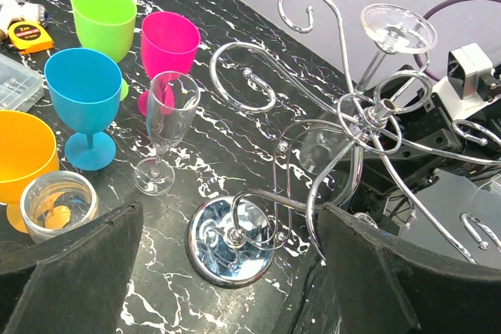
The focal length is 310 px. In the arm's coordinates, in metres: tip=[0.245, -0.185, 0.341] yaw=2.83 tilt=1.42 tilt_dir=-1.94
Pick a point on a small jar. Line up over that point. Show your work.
Small jar: at (58, 200)
Where the gripper would land: (153, 298)
Offset right in the picture ≈ -0.114 m
Offset up in the picture ≈ 0.063 m
Picture right, in the arm's axes = (cos(yaw), sin(yaw)) = (cos(2.83), sin(2.83)) = (-0.952, 0.307)
Picture up, in the arm's axes = (-sin(yaw), cos(yaw)) = (-0.307, -0.952)
Move = offset right * picture right + offset up * picture up = -0.114 * (-0.952, 0.307) + 0.063 * (-0.307, -0.952) = (0.089, -0.095) m
New position = tip + move = (0.245, -0.185) + (0.089, -0.095) = (0.334, -0.280) m
Length of the move = sqrt(0.089^2 + (-0.095)^2) = 0.130 m
Lined up to begin with (within 0.02 m)? 0.130 >= 0.02, so no
